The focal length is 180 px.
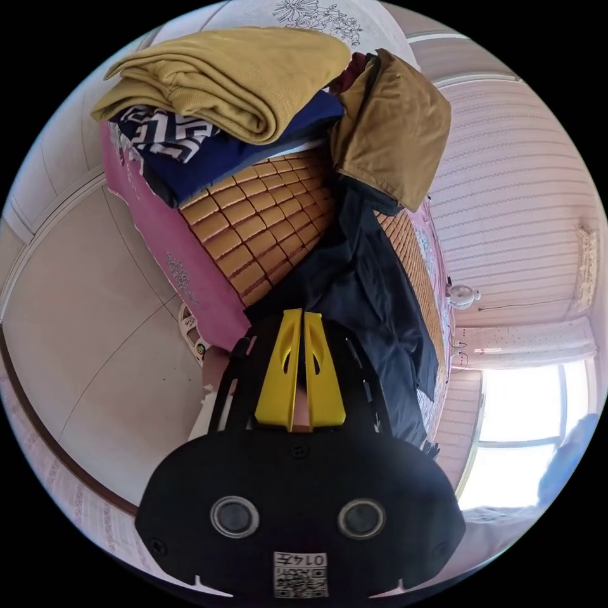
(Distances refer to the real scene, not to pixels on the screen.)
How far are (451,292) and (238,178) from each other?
1683mm

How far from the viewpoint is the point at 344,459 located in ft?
0.139

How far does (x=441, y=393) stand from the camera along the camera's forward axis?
1021mm

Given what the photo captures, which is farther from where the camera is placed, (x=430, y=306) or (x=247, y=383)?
(x=430, y=306)

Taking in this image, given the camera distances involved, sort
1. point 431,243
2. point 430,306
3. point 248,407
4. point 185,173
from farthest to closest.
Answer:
point 431,243 → point 430,306 → point 185,173 → point 248,407

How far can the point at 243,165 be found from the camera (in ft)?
0.507

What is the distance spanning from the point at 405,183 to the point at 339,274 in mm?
236

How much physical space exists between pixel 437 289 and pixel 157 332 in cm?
148.9

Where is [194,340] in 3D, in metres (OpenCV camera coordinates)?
(-0.378, 0.105, 0.533)

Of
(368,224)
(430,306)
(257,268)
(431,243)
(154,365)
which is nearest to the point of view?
(257,268)

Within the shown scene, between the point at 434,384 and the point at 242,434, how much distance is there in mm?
1112

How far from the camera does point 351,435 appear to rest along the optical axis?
4.9 cm

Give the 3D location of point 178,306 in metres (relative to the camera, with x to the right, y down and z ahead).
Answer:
(-0.455, -0.012, 0.544)

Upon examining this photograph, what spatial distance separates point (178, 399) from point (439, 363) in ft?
4.543

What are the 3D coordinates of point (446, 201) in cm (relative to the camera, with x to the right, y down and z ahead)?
(142.7, -108.8, 125.2)

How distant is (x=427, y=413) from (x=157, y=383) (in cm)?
123.9

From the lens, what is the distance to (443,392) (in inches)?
42.52

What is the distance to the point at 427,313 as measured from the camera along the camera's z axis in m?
0.723

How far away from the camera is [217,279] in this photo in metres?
0.185

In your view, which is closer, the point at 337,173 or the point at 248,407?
the point at 248,407

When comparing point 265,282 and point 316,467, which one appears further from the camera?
point 265,282

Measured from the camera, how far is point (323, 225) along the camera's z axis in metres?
0.280

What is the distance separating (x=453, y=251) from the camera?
1.521 m
